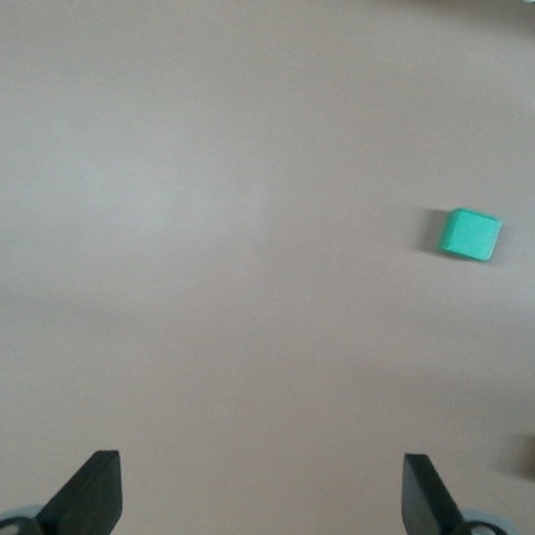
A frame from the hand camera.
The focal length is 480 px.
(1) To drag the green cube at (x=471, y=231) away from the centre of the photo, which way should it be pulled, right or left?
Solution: Right.
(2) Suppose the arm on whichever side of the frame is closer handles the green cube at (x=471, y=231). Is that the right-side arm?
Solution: Yes.
